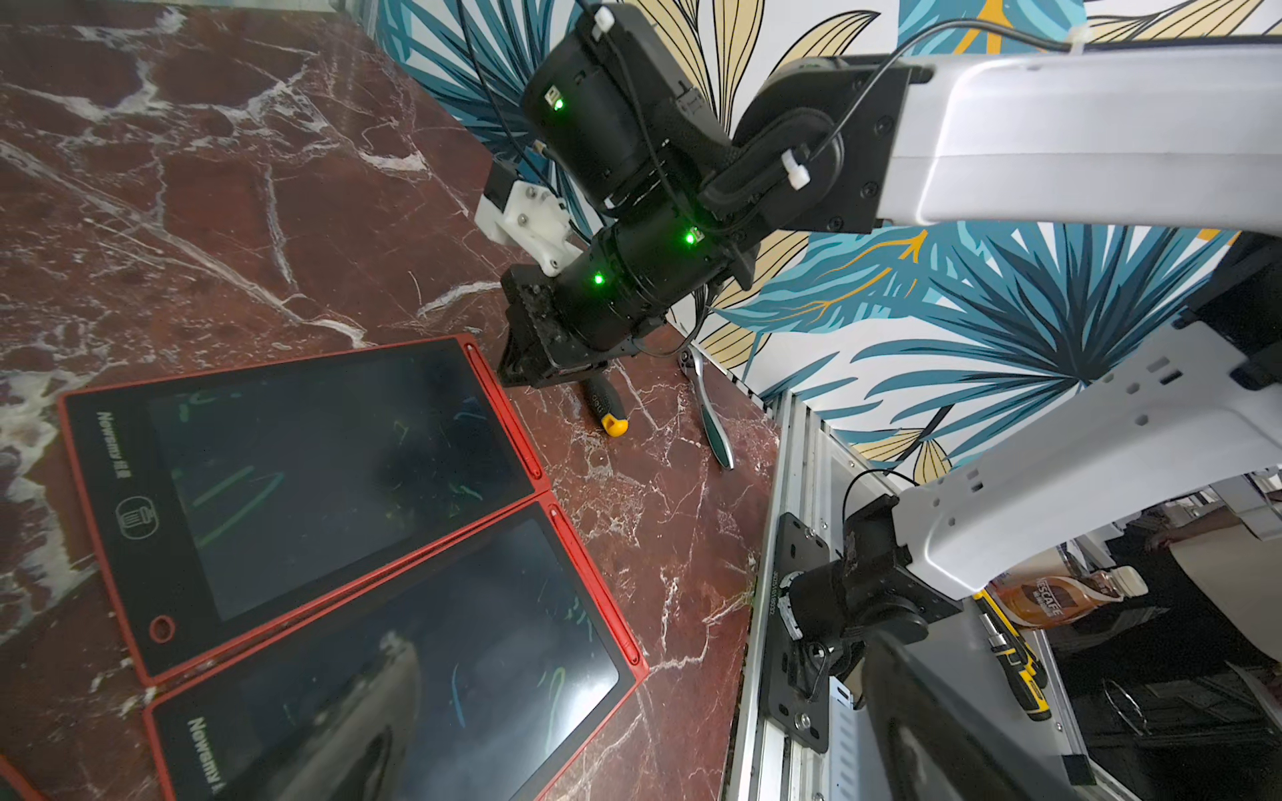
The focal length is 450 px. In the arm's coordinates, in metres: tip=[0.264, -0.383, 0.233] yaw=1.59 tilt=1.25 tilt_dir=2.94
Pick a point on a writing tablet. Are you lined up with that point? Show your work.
Writing tablet: at (447, 685)
Spot straight below the gripper: (405, 746)
Offset right in the image ≈ 0.015 m
Offset up in the image ≈ 0.027 m
Image right, in the arm's axes = (cos(yaw), sin(yaw)) = (cos(1.59), sin(1.59)) = (-0.019, 1.000)
Image up, in the arm's axes = (-sin(yaw), cos(yaw)) = (-1.000, -0.019)
Move = offset right * image right + offset up * image up = 0.015 * (-0.019, 1.000) + 0.027 * (-1.000, -0.019) = (-0.027, 0.014) m
New position = tip + move = (0.264, -0.383) + (-0.027, 0.014) = (0.237, -0.369) m
Distance to move = sqrt((-0.027)^2 + 0.014^2) = 0.030 m
Lined up (within 0.02 m)? 0.030 >= 0.02, so no
